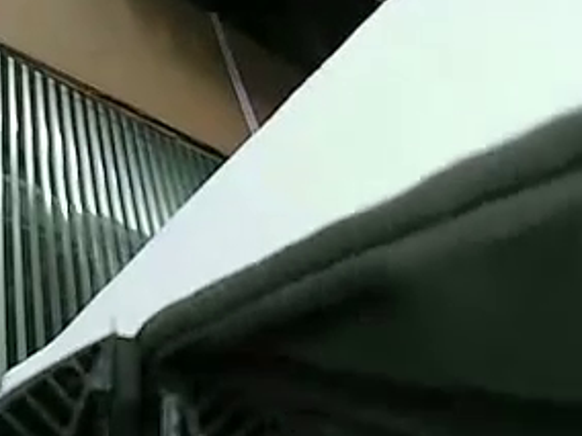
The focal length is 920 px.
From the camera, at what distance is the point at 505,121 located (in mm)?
481

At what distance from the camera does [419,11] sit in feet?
1.85

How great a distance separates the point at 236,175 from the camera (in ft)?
2.07

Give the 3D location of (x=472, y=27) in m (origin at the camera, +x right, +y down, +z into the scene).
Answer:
(0.099, -0.105, 0.525)

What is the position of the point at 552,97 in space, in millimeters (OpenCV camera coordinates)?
(126, -59, 466)

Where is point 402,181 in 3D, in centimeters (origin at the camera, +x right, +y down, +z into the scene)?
(6.1, -2.0, 51.6)

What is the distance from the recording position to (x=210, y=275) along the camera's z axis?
0.61 m

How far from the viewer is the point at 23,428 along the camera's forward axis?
0.10 meters

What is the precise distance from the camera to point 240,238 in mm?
598

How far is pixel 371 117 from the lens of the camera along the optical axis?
0.56m

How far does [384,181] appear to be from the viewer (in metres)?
0.53

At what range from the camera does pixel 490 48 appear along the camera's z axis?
50.8 cm
